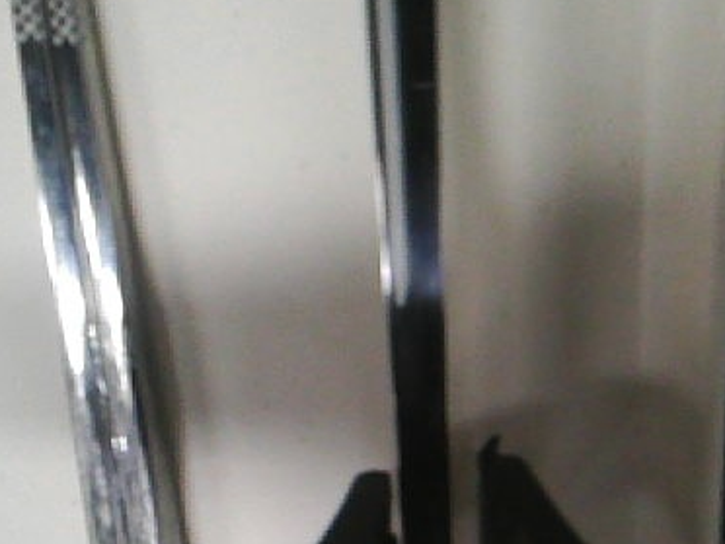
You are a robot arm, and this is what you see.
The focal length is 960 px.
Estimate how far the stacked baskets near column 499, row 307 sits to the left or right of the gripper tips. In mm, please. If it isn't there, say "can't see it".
can't see it
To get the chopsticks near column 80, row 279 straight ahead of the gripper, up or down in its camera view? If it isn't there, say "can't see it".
Up
